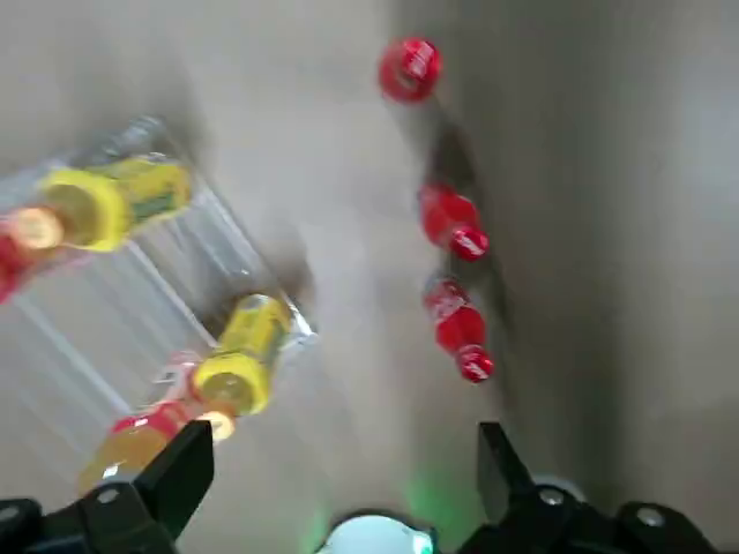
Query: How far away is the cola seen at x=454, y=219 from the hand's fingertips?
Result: I'd put it at 24.7cm.
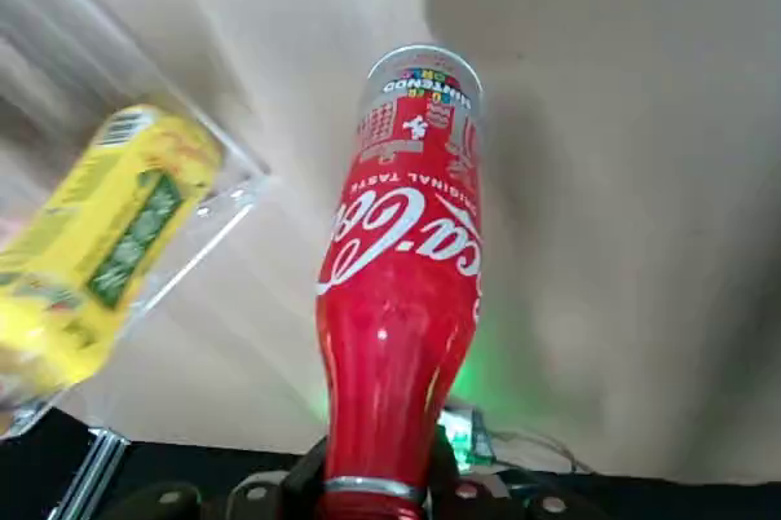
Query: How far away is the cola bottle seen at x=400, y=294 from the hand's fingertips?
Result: I'd put it at 5.3cm.
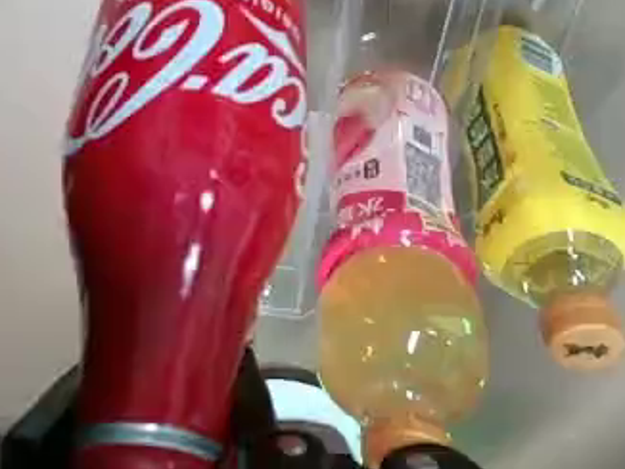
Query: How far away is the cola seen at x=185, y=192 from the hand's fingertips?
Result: I'd put it at 4.8cm.
